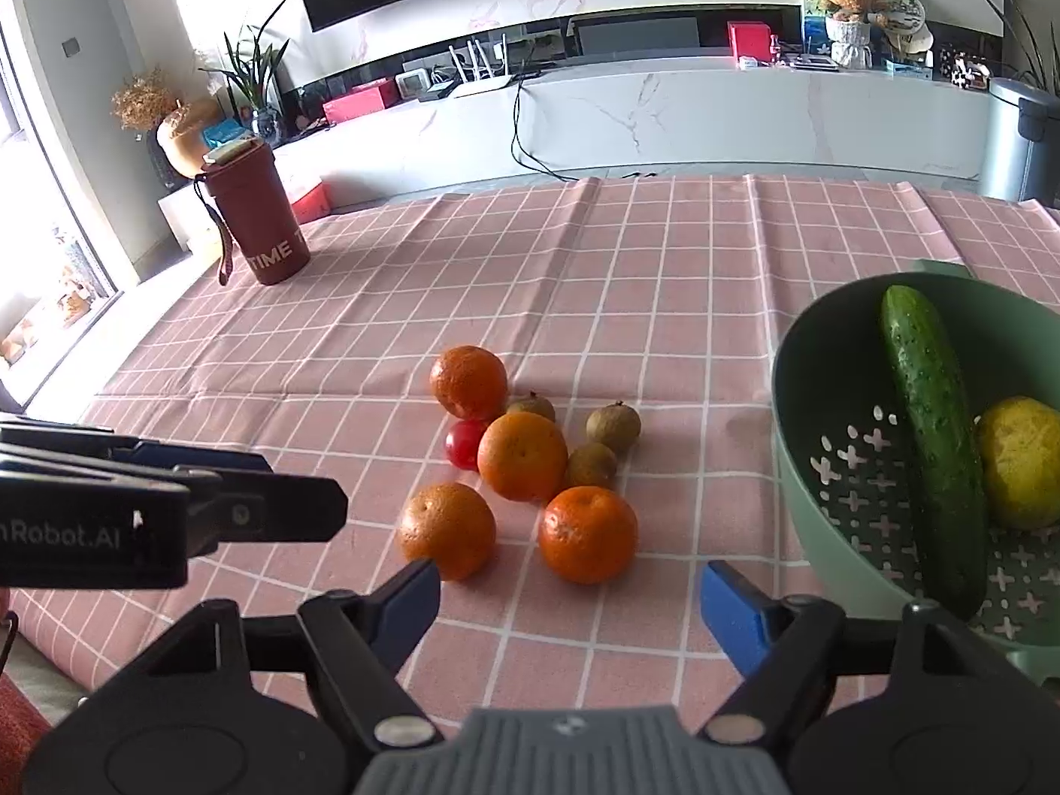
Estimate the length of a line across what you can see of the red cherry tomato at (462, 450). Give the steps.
Physical size: about 2.7 cm
Opposite edges: (458, 468), (470, 419)
Size in pixels = sqrt((470 - 458)^2 + (468 - 419)^2) = 50 px
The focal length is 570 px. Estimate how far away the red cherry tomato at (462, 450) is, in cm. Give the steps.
Depth = focal length * physical size / size in pixels = 570 * 2.7 / 50 = 30.8 cm
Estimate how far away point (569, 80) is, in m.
1.441
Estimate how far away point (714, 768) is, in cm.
4.9
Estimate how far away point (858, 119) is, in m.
1.332
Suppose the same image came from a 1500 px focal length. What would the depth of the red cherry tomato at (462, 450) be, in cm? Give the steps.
Depth = focal length * physical size / size in pixels = 1500 * 2.7 / 50 = 81.0 cm
